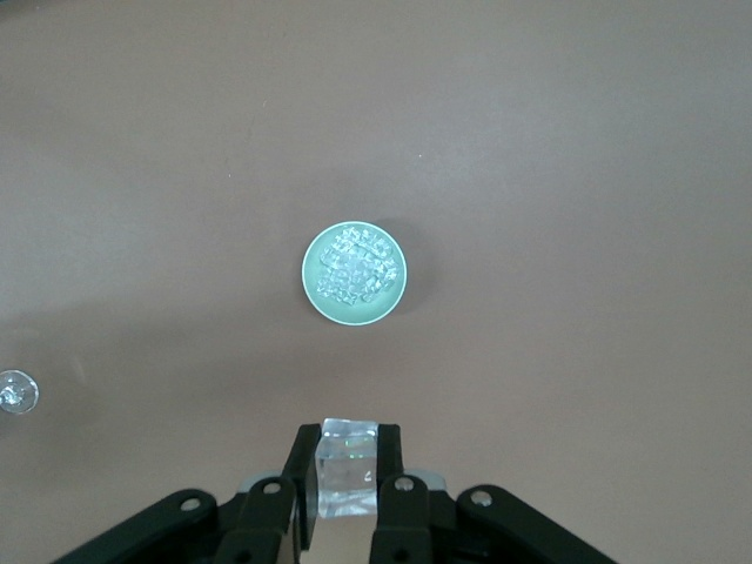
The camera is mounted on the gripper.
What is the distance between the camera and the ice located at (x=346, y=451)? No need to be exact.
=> about 15 centimeters
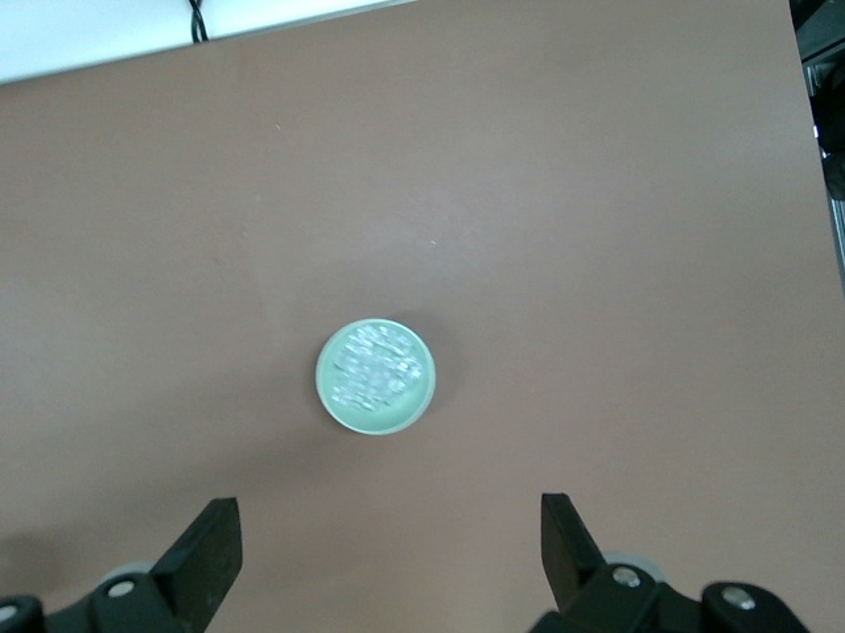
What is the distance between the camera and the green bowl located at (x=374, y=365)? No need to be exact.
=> about 61 centimeters
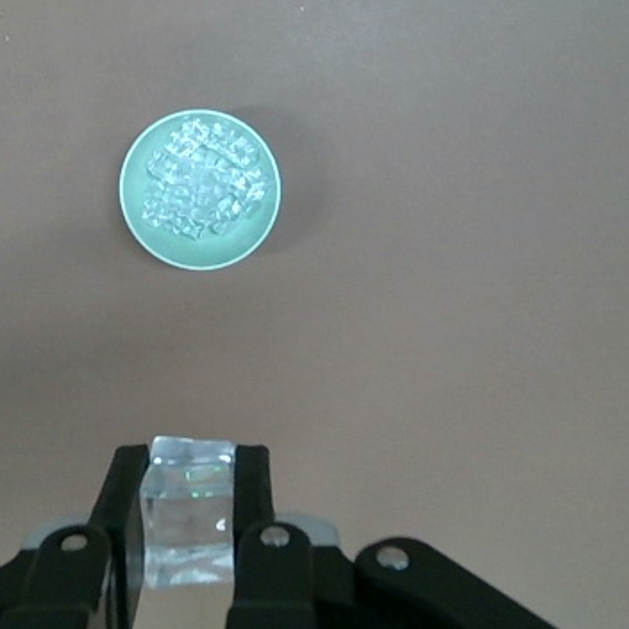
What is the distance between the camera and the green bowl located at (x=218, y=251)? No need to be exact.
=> about 60 centimeters
